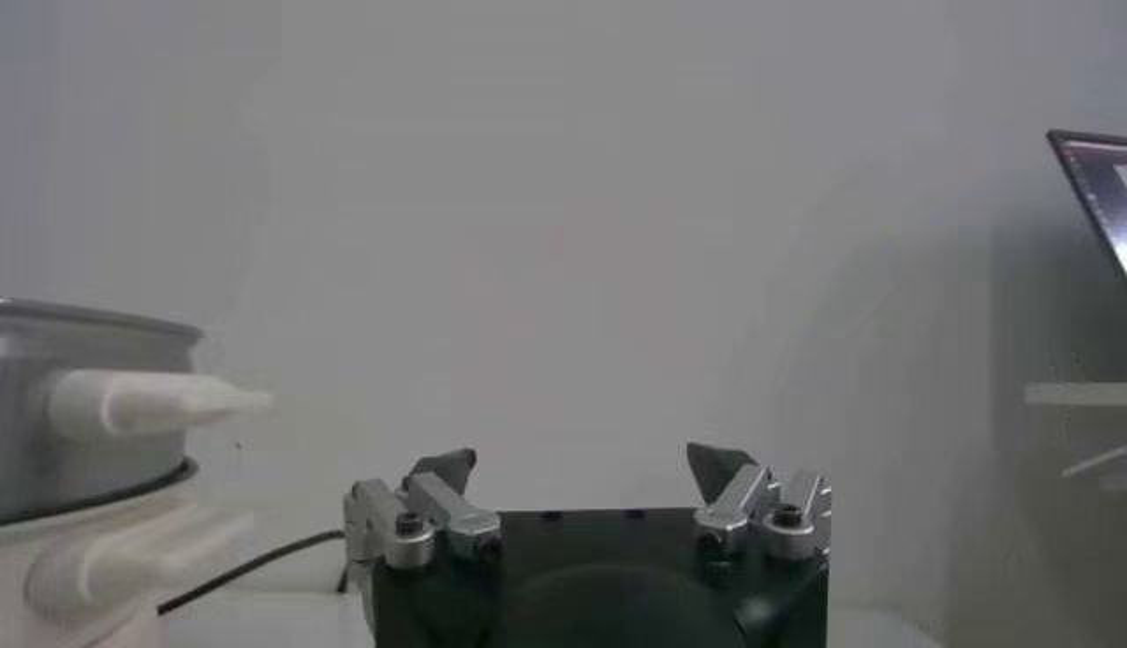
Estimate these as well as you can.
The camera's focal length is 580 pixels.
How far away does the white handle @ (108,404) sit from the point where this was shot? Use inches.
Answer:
About 8.0 inches from the camera.
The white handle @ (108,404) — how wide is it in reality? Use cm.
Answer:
I'd estimate 2.3 centimetres.
